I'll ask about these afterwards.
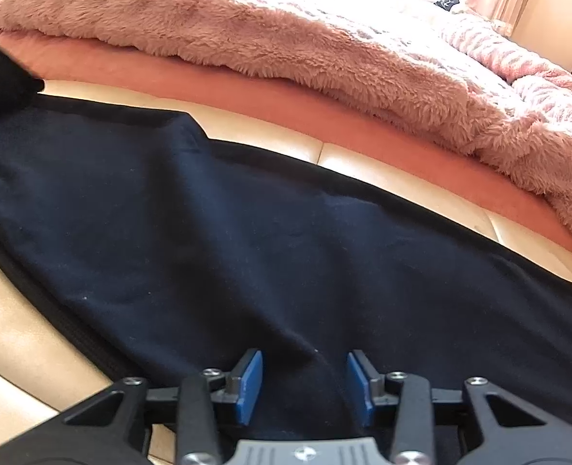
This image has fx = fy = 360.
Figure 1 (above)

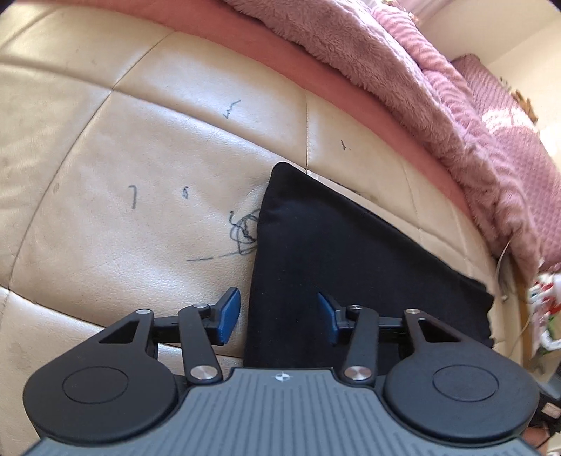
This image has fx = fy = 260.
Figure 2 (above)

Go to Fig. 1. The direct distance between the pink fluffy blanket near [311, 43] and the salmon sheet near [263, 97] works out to 3.6 in.
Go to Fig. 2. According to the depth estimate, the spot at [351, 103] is 14.0 in from the camera.
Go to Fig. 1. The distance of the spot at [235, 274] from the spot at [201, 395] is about 4.1 in.
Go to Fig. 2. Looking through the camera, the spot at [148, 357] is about 2.4 in away.
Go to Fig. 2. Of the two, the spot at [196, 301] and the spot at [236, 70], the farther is the spot at [236, 70].
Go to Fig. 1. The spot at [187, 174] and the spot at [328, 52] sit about 10.1 in from each other.
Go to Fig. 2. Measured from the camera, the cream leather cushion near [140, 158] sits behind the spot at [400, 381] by 3.9 in.
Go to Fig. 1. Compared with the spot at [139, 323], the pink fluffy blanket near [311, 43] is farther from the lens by 9.1 in.
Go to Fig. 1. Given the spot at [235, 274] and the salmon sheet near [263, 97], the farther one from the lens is the salmon sheet near [263, 97].
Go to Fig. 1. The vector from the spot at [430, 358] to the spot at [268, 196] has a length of 5.9 in.
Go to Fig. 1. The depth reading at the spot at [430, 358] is 6.9 in.
